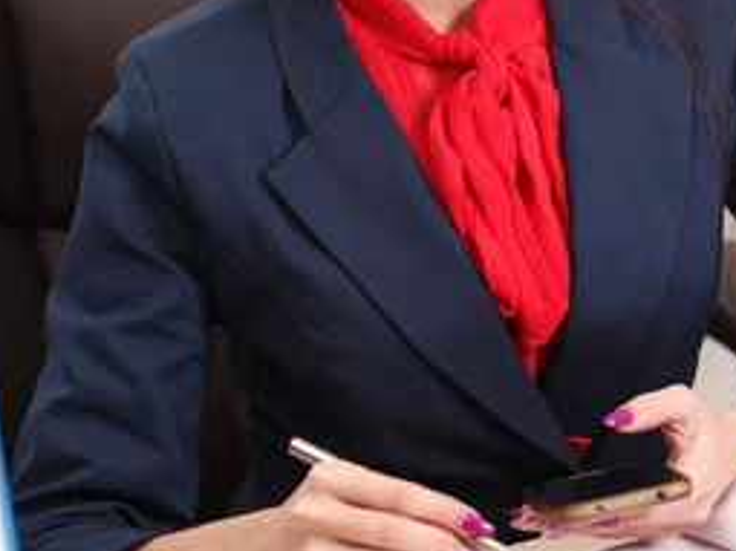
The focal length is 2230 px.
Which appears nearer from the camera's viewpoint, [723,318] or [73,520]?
[73,520]

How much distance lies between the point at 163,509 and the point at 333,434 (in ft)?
0.51

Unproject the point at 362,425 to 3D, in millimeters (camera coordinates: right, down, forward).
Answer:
(-4, 103, 1533)

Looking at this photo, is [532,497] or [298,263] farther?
[298,263]

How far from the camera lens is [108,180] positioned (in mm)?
1498

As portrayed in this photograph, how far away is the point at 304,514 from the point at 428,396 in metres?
0.32

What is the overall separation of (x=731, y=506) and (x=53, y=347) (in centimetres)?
47

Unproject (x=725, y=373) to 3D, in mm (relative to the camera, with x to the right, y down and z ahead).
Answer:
(412, 113, 2561)

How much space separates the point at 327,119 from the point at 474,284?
147 mm

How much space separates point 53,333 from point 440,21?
339 mm

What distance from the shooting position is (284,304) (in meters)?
1.49

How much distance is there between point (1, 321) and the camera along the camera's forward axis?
1818 millimetres

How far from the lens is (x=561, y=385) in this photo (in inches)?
59.9

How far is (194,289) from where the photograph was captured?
150 cm

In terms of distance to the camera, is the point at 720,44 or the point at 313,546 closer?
the point at 313,546

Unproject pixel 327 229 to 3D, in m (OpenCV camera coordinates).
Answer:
(-0.03, -0.03, 1.47)

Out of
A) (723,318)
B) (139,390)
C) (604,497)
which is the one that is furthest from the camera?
(723,318)

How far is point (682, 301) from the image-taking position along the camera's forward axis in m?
1.54

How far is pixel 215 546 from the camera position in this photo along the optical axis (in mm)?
1284

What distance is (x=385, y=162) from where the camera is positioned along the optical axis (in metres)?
1.48

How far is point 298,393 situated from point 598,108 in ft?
0.94

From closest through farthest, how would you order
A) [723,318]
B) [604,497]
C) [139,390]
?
[604,497] < [139,390] < [723,318]

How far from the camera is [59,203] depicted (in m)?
1.83
